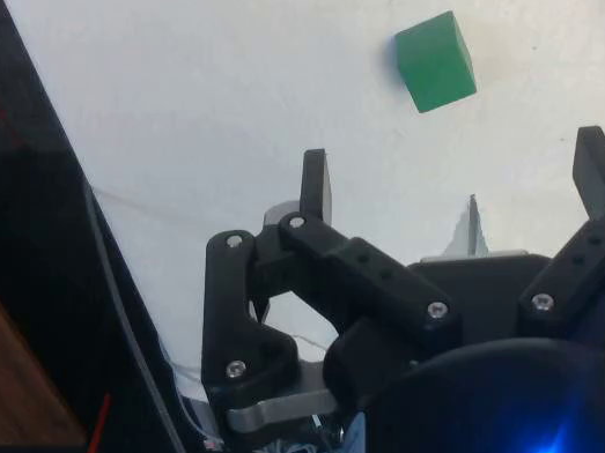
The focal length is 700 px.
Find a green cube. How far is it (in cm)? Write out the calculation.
Location: (434, 60)
Opposite edges: (419, 25), (449, 102)
Size in the image = √((449 − 419)² + (102 − 25)²) = 83 px
Real size ≈ 6.7 cm
Depth = focal length × real size / size in the image = 700 × 6.7 / 83 = 56.5 cm
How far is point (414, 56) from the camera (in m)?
0.545
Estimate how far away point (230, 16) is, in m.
0.571
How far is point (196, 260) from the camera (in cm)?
78.3
